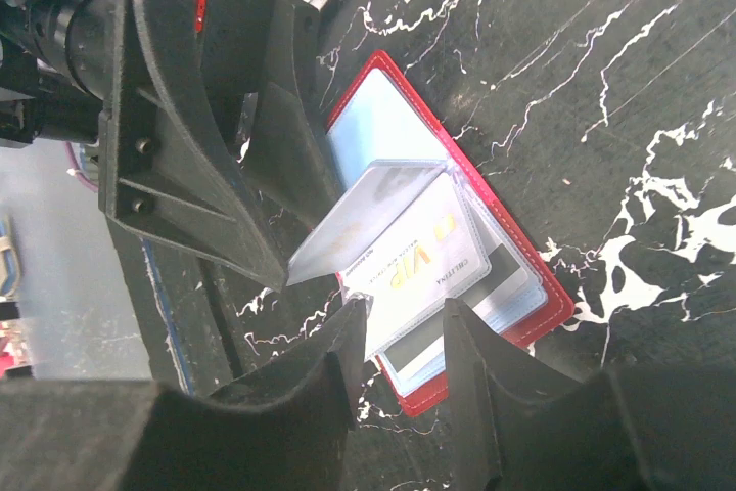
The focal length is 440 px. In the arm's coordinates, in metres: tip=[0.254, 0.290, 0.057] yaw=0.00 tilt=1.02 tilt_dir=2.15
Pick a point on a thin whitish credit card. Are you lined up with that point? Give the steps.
Thin whitish credit card: at (422, 263)
Going straight down, the gripper lands at: (474, 290)
Offset right in the picture ≈ -0.022 m
Offset up in the picture ≈ 0.010 m
Picture right, in the arm's axes = (cos(yaw), sin(yaw)) = (cos(0.00), sin(0.00)) = (1.000, 0.000)
Picture up, in the arm's axes = (-sin(yaw), cos(yaw)) = (0.000, 1.000)
Move = offset right · picture right + offset up · picture up = -0.022 · (1.000, 0.000) + 0.010 · (0.000, 1.000) = (-0.022, 0.010) m
New position = tip + move = (0.254, 0.290) + (-0.022, 0.010) = (0.232, 0.300) m
Distance to move = √((-0.022)² + 0.010²) = 0.024 m
Lined up (within 0.02 m)? 0.024 ≥ 0.02, so no
